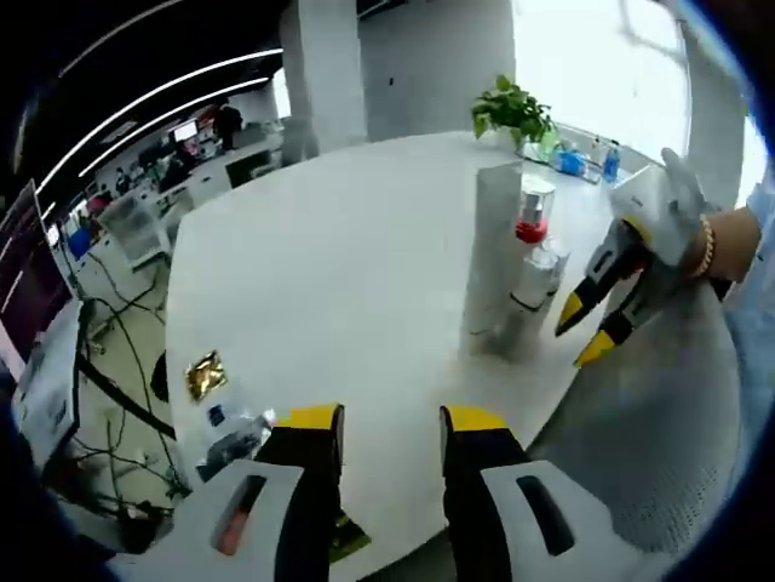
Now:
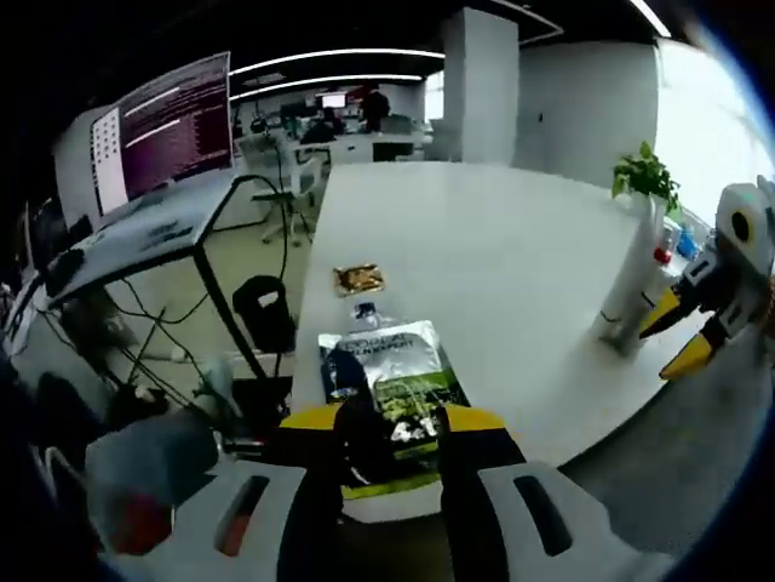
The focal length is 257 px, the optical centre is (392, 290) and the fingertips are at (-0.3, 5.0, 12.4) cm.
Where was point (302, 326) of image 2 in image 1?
[178, 448]
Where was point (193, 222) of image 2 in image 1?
[64, 393]
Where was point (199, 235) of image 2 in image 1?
[72, 410]
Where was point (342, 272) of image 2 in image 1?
[190, 372]
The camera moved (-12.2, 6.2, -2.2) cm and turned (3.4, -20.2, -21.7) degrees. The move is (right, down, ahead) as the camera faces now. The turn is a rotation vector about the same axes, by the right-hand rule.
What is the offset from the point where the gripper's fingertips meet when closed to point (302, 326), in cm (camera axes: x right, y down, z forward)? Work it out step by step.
Match in image 1: (178, 448)
Lens distortion: too large to triangulate
Depth by eye ≈ 26.9 cm
Right of the camera ≈ -10.0 cm
Down from the camera ≈ 4.0 cm
From the fingertips = (right, down, depth) − fingertips = (-10.0, 4.0, 26.9) − (-0.3, 5.0, 12.4) = (-9.7, -1.0, 14.5) cm
Between the fingers? no
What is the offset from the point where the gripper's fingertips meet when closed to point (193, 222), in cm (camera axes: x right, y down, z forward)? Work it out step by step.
Match in image 1: (64, 393)
Lens distortion: large, but it has little effect on this depth
Without the rotation = (64, 393) rotated by (-3.4, 20.2, 21.7) degrees = (219, 298)
Parallax in y = 298 − 222 = 76 px
Pixels from centre = 298 − 290 = 8 px
Depth = (focal length × move down − pixels from centre × move ahead) ÷ parallax = (257 × 6.2 − 8 × (-2.2)) ÷ 76 = (1593.4 − (-17.6)) ÷ 76 = 1611 ÷ 76 = 21.2 cm
Right of the camera ≈ -21.9 cm
Down from the camera ≈ -7.5 cm
From the fingertips = (right, down, depth) − fingertips = (-21.9, -7.5, 21.2) − (-0.3, 5.0, 12.4) = (-21.6, -12.5, 8.8) cm
Between the fingers? no
